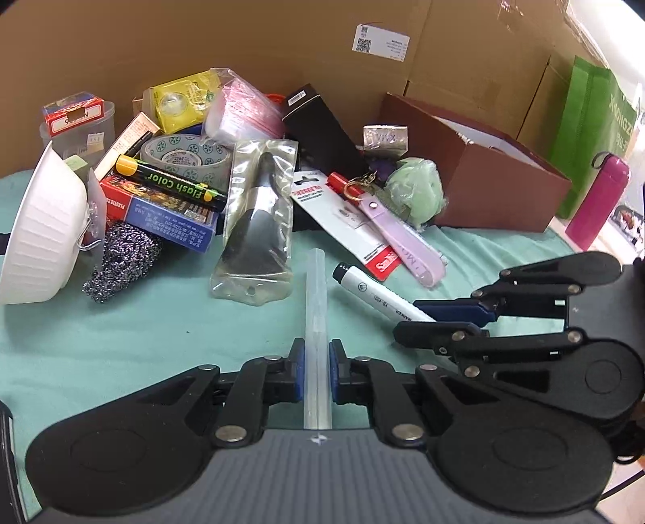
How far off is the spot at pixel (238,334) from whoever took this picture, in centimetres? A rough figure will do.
That's 17 centimetres.
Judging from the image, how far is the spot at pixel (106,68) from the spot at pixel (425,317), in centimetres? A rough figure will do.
Straight line: 40 centimetres.
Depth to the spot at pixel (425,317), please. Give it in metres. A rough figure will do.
I'd say 0.17 metres.
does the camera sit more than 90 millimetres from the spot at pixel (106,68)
Yes
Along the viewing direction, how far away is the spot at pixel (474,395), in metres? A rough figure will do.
Looks like 0.07 metres.
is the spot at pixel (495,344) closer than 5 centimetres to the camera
No
